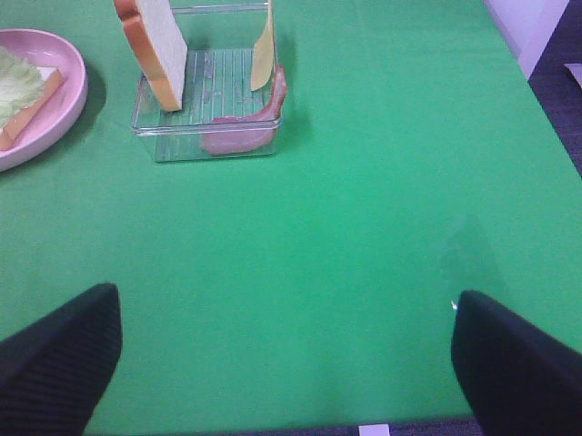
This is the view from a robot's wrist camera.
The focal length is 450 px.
Question: the 3d offset from hand to the bread slice located at (152, 32) in hand frame
[A] left: 118 millimeters / down: 68 millimeters / forward: 343 millimeters
[B] right: 118 millimeters / up: 68 millimeters / forward: 343 millimeters
[C] left: 118 millimeters / up: 68 millimeters / forward: 343 millimeters
[D] right: 118 millimeters / down: 68 millimeters / forward: 343 millimeters
Answer: C

